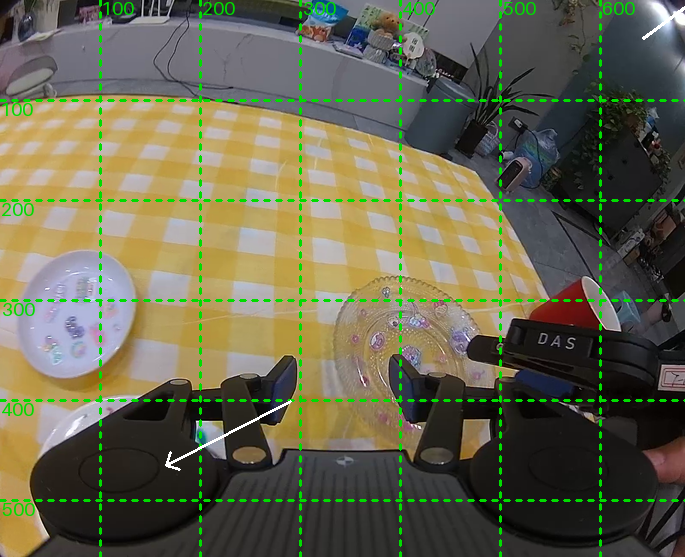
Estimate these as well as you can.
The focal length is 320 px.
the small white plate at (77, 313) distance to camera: 15.8cm
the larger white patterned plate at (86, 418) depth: 12.1cm
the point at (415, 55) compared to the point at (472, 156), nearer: The point at (415, 55)
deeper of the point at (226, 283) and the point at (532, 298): The point at (532, 298)
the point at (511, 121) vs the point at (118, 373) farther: The point at (511, 121)
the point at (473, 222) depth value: 41.6cm
